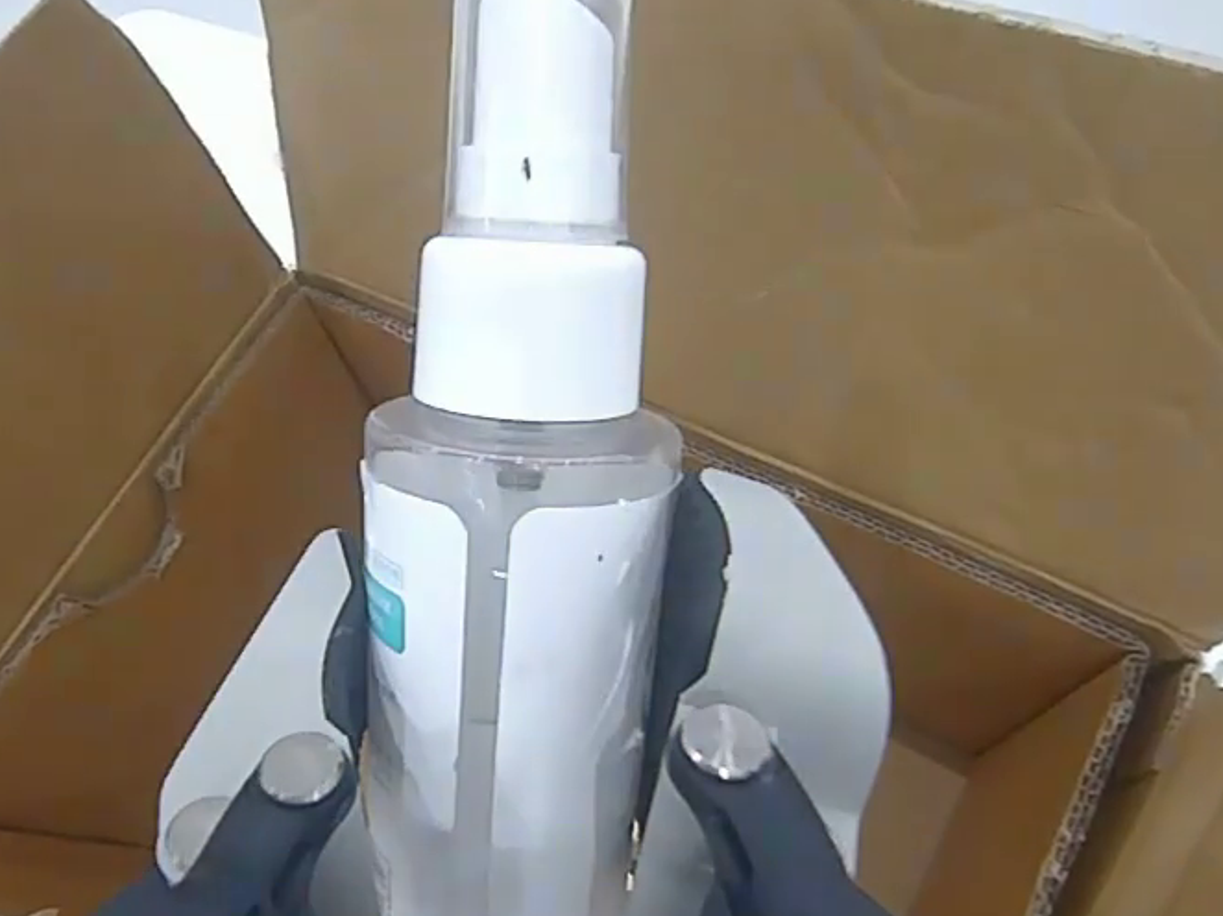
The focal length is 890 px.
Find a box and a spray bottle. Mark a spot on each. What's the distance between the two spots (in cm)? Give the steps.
Box: pixel (1068, 325), depth ≈ 18.1 cm
Spray bottle: pixel (520, 482), depth ≈ 9.7 cm
Difference in the image plane ≈ 12.4 cm
Depth difference = 18.1 − 9.7 = 8.4 cm
Distance = √(difference in the image plane² + depth difference²) = √(12.4² + 8.4²) = 15.0 cm
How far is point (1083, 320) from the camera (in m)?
0.179
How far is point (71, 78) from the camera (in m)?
0.229
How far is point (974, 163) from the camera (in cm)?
17.4
